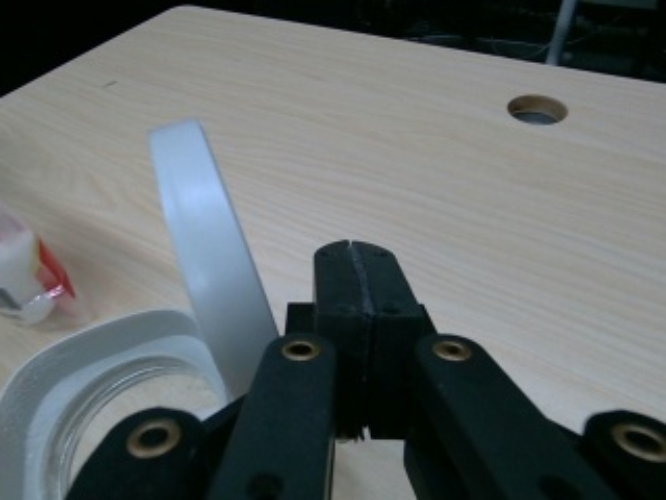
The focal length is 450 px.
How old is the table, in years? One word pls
Unknown
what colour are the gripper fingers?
The gripper fingers are black.
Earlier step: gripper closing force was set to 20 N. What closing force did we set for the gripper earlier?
The gripper closing force was set to 20 N.
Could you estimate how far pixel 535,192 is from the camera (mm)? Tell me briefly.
Pixel 535,192 sits about 335 mm away.
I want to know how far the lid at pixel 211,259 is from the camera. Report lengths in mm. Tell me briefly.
The camera is 115 mm from the lid at pixel 211,259.
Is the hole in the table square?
No, the hole in the table is round.
